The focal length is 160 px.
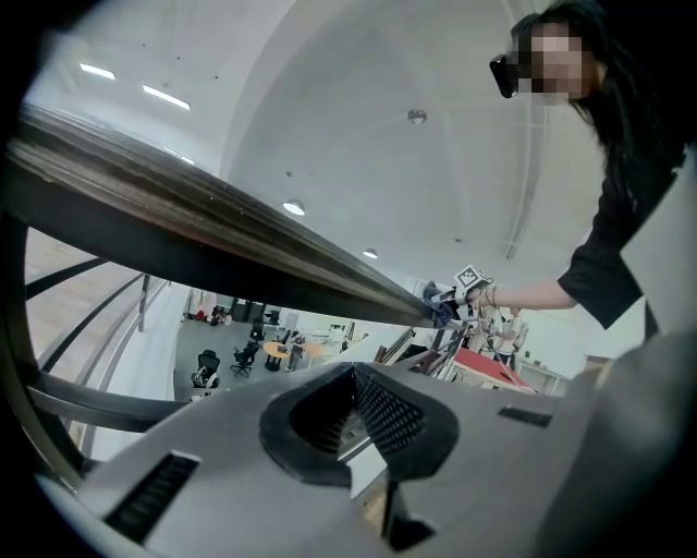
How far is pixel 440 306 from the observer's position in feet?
1.896

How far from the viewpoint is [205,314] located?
6.353m

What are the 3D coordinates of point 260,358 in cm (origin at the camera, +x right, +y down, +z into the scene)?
(-386.0, 334.1, 606.8)

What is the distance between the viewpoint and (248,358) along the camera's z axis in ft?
14.976

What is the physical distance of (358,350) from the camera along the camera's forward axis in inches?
141.59

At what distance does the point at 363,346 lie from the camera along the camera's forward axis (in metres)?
3.711

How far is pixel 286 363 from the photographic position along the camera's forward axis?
6389 millimetres

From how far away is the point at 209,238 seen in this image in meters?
0.149

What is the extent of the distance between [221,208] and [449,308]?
684mm

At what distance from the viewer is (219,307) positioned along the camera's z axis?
7.264m

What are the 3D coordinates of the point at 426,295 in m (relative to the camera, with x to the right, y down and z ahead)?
(0.302, 0.068, 0.633)

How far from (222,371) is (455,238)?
8.212m

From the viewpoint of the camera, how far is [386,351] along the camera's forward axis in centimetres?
437.5

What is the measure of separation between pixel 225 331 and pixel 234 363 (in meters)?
2.584

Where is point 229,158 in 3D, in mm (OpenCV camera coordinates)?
(-2136, -2105, 2082)

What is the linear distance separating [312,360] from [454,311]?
7.244 meters

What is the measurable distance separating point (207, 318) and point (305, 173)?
798.7 cm
